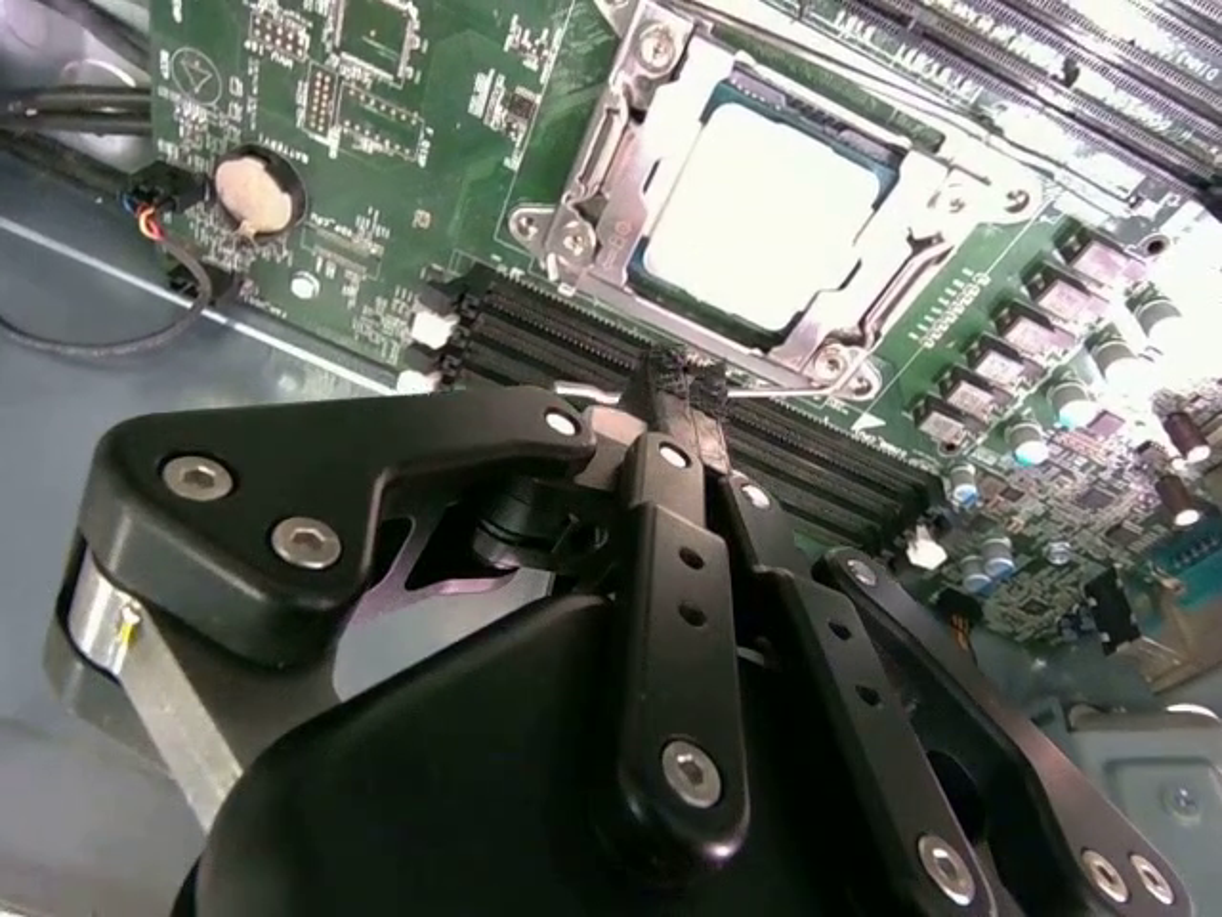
Query: The dull silver-grey square cpu at 774,191 to the green circuit board at 361,115, how far? Measure in centimetres. Round it. Answer in JSON.
Result: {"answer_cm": 10}
Query: What depth would a depth sensor at the camera report for the green circuit board at 361,115? Measure in centimetres. Round it. Answer in JSON.
Result: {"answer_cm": 18}
Query: The dull silver-grey square cpu at 774,191: how wide? Measure in centimetres. Round it. Answer in JSON.
Result: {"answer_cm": 4}
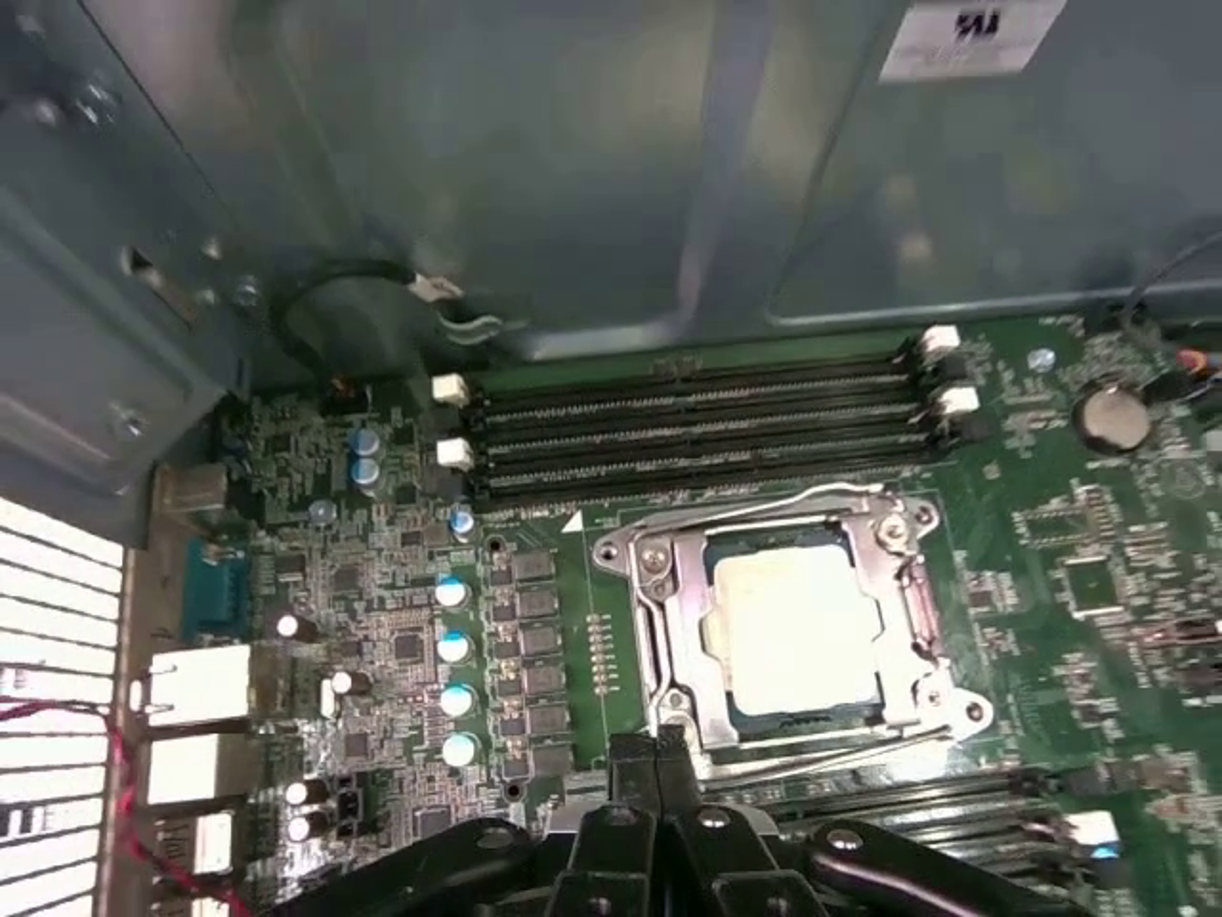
Query: The cpu at 793,621 to the cover at 913,614, how far? Measure in centimetres. Round it. Answer in JSON.
Result: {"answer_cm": 3}
Query: What depth would a depth sensor at the camera report for the cpu at 793,621? Measure in centimetres. Round it. Answer in JSON.
Result: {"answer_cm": 21}
Query: The cpu at 793,621: how wide? Measure in centimetres. Round it. Answer in JSON.
Result: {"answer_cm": 5}
